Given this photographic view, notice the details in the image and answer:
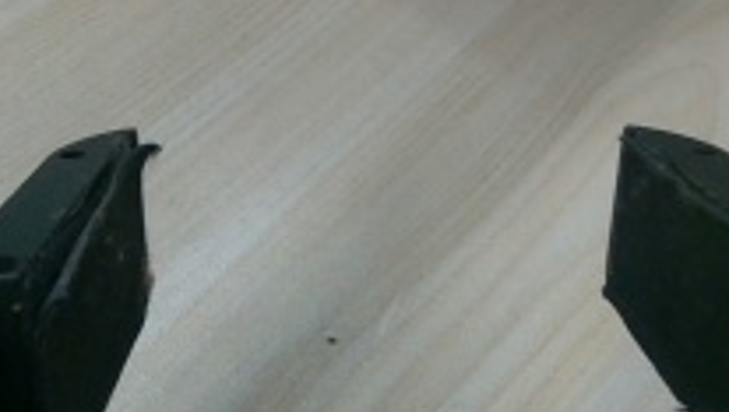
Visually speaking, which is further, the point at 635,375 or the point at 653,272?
the point at 635,375

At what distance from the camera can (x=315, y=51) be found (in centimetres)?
18.2

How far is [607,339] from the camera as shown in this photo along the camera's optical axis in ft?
0.528

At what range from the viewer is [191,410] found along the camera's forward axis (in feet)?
0.477

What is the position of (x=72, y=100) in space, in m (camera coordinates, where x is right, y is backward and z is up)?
(-0.067, -0.169, 0.024)

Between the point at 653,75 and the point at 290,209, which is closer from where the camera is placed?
the point at 290,209

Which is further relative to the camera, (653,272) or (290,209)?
(290,209)

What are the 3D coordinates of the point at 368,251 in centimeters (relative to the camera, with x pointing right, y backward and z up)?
(0.0, -16.3, -0.9)

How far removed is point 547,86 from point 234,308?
0.091 metres

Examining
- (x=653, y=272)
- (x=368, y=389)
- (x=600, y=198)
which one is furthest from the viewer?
(x=600, y=198)

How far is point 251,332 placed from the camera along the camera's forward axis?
0.153 metres

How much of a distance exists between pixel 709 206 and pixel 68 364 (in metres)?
0.067

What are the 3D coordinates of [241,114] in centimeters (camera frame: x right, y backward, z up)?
(-2.8, -17.3, 2.1)

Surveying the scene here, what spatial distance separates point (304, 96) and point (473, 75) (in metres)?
0.042

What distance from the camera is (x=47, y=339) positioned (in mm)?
69

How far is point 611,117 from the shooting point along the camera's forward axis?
18.4 centimetres

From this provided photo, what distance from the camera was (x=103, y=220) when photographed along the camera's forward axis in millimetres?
82

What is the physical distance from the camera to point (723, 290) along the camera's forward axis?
3.18 inches

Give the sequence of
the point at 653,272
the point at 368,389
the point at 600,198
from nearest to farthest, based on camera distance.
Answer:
the point at 653,272 < the point at 368,389 < the point at 600,198

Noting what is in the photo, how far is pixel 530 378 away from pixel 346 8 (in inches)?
3.80

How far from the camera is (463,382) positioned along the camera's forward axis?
15.4 cm

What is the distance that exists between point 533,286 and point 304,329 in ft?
0.159

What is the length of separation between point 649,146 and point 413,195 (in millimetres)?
79
